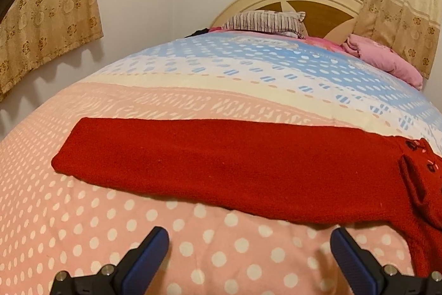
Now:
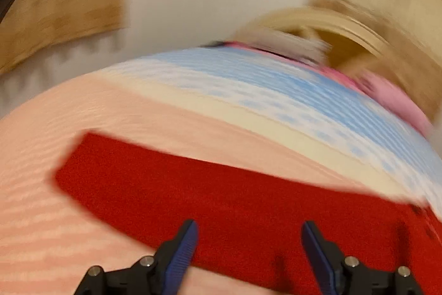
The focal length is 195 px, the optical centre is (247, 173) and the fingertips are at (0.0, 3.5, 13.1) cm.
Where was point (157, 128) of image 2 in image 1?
[147, 105]
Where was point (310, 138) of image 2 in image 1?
[293, 92]
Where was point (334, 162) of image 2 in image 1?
[318, 106]
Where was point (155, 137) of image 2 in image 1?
[147, 112]
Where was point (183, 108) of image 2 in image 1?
[169, 85]
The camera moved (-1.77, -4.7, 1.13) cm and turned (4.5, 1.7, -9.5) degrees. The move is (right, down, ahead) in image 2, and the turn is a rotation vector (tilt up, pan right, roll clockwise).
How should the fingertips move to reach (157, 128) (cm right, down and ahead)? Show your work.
Match in image 1: (147, 105)
Lens distortion: too large to triangulate
Depth ≈ 26.5 cm
Right of the camera ≈ -13.4 cm
Down from the camera ≈ -6.7 cm
Offset = (right, down, depth) − fingertips = (-13.4, -6.7, 26.5) − (0.0, 3.5, 13.1) = (-13.4, -10.2, 13.4) cm
Between the fingers? no
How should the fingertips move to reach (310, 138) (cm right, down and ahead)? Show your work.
Match in image 1: (293, 92)
Lens distortion: too large to triangulate
Depth ≈ 33.7 cm
Right of the camera ≈ 11.5 cm
Down from the camera ≈ -6.4 cm
Offset = (right, down, depth) − fingertips = (11.5, -6.4, 33.7) − (0.0, 3.5, 13.1) = (11.5, -9.9, 20.6) cm
Between the fingers? no
